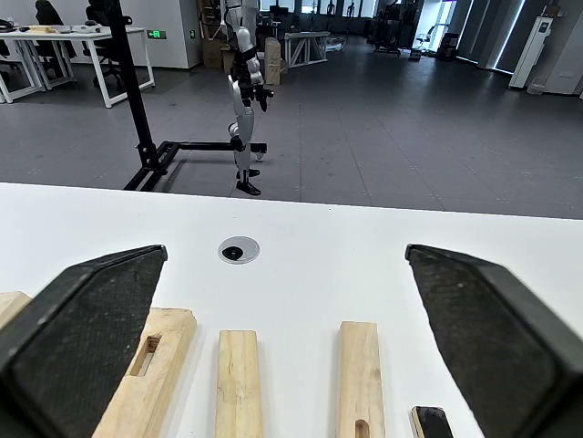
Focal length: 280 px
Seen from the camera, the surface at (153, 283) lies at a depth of 9.1 cm.
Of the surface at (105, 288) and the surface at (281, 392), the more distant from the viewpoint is the surface at (281, 392).
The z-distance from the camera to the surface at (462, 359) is 6.9 cm.
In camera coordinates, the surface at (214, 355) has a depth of 27.7 cm.
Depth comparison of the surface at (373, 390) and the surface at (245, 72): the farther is the surface at (245, 72).
